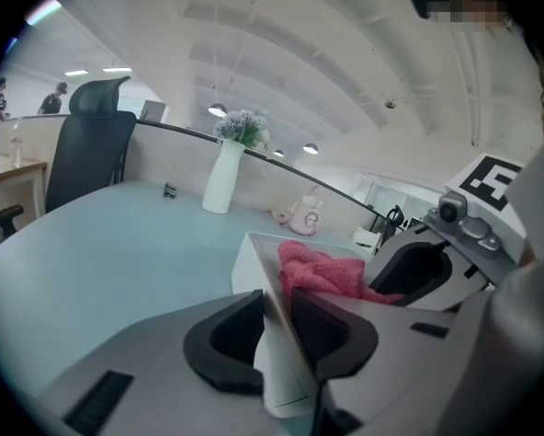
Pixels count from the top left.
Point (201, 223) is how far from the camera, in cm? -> 34.3
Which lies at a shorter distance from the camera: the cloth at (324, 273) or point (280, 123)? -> cloth at (324, 273)
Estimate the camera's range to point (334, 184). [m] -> 4.428
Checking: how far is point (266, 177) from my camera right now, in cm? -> 65.3
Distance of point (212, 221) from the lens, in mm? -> 382
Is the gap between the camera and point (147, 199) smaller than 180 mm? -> Nope.
